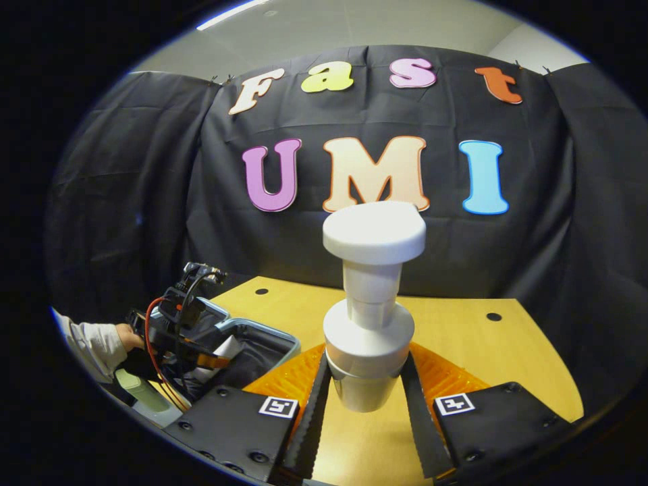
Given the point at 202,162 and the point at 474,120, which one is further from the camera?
the point at 202,162

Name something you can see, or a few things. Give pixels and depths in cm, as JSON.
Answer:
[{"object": "table", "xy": [474, 337], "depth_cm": 43.3}, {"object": "white pump bottle", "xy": [369, 331], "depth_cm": 8.6}, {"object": "suitcase", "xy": [271, 335], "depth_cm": 46.9}]

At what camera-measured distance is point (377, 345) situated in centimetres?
8.1

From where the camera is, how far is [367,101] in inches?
25.86

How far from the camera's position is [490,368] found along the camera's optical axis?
11.97 inches

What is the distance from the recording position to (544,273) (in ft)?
1.692

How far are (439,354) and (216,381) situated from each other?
0.547 meters

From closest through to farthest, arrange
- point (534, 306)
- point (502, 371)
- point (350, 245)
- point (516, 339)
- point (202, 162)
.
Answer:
point (350, 245), point (502, 371), point (516, 339), point (534, 306), point (202, 162)

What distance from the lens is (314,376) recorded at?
9.5 centimetres

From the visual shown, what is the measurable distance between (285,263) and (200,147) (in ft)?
2.987

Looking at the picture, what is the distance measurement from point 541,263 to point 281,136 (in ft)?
4.047

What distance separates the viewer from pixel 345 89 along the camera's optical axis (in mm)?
673

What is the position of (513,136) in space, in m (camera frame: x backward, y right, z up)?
(-0.479, 0.689, 0.490)

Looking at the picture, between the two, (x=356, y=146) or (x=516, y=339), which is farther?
(x=356, y=146)

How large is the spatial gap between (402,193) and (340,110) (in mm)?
457

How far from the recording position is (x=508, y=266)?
57.9cm

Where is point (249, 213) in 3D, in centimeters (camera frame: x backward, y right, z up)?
(-89.5, -33.0, 14.4)

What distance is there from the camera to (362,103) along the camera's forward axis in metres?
0.663
